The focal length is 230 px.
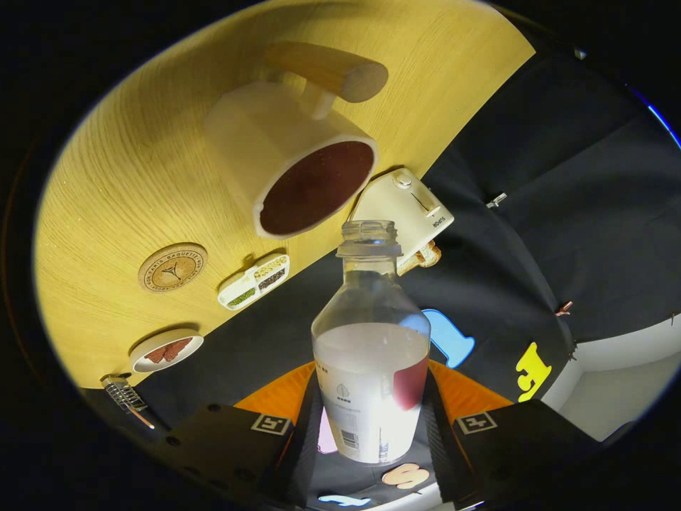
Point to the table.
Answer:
[129, 177]

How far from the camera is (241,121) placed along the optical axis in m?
0.091

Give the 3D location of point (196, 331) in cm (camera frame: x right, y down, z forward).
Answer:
(-25.7, 14.3, 32.7)

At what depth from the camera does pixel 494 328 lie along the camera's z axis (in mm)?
760

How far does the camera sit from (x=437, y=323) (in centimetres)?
73.2

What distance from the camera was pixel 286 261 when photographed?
17.07 inches

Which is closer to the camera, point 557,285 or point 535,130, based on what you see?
point 535,130

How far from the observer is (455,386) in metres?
0.089

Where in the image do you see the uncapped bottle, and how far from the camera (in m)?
(370, 355), 0.088 m

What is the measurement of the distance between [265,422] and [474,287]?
0.944 metres

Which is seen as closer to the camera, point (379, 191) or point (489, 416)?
point (489, 416)

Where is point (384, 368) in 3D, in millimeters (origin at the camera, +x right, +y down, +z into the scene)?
(17, 55, 86)

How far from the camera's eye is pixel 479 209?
3.183 feet

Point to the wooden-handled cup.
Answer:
[296, 160]

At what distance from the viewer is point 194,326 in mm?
339

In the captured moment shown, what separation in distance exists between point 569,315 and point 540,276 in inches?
15.21

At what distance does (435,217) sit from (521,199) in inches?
31.28

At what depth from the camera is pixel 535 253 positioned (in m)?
0.922

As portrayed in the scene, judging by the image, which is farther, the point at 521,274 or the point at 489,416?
the point at 521,274

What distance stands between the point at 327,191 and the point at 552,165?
1075mm
